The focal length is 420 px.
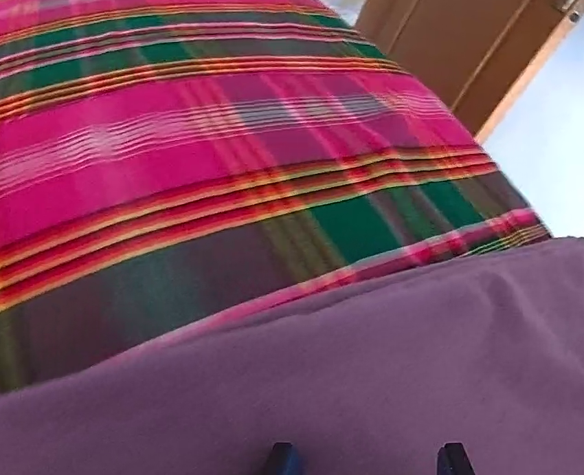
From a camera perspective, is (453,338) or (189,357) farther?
(453,338)

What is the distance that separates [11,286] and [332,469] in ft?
0.451

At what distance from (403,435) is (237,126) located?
183 mm

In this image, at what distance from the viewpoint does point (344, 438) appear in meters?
0.123

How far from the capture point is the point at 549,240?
0.241m

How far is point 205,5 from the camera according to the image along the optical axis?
37.0 cm

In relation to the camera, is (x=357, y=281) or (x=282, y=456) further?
(x=357, y=281)

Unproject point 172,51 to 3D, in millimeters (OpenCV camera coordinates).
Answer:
(-92, -141, 286)

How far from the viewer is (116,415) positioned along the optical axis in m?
0.105

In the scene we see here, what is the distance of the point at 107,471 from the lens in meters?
0.097

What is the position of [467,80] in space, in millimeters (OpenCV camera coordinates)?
(460, -470, 1074)

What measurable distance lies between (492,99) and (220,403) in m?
1.089

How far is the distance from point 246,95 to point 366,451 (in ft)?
0.718

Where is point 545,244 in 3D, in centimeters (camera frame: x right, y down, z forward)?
(15.7, -0.3, 23.4)

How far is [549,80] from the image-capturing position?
3.522ft

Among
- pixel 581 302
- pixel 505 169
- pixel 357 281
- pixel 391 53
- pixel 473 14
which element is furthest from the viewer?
pixel 391 53

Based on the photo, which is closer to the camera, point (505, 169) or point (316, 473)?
point (316, 473)

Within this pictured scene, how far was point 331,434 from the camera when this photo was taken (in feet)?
0.405

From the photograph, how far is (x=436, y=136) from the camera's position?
0.969 feet

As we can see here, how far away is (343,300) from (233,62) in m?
0.214

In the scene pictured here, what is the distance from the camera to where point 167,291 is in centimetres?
15.5

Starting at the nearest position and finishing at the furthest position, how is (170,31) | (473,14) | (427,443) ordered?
(427,443), (170,31), (473,14)

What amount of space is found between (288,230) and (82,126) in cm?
13.2
